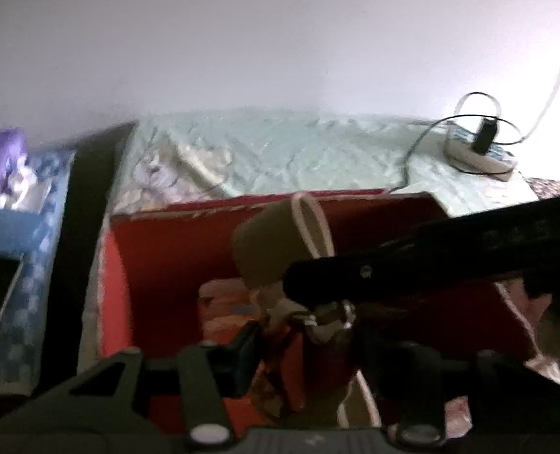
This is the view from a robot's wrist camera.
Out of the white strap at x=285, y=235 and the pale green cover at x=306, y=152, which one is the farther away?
pale green cover
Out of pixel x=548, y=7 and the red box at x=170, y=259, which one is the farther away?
pixel x=548, y=7
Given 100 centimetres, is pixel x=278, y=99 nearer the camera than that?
yes
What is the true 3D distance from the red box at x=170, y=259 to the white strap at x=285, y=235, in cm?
18.8
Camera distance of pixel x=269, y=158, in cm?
57.2
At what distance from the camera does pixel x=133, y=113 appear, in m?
0.617
